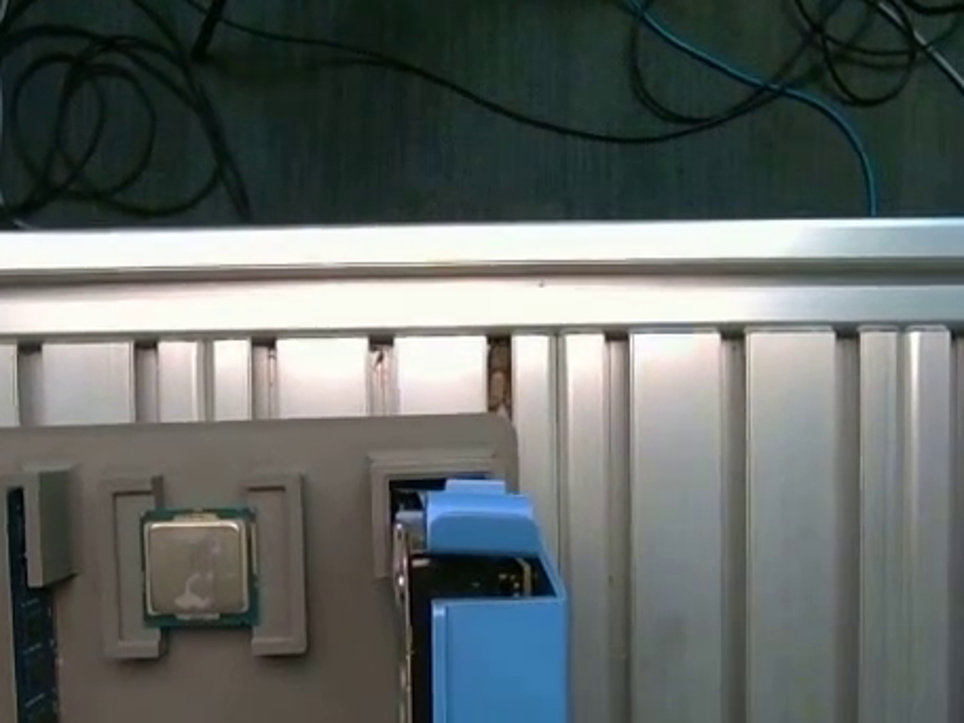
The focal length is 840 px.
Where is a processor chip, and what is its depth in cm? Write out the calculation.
Location: (195, 550)
Edge pixels: (196, 511), (201, 625)
Size in pixels = sqrt((201 - 196)**2 + (625 - 511)**2) = 114 px
True size ~ 3.7 cm
Distance = focal length * true size / size in pixels = 840 * 3.7 / 114 = 27.3 cm
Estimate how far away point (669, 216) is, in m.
1.128
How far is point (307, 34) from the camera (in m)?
1.108
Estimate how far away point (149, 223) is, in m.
1.117
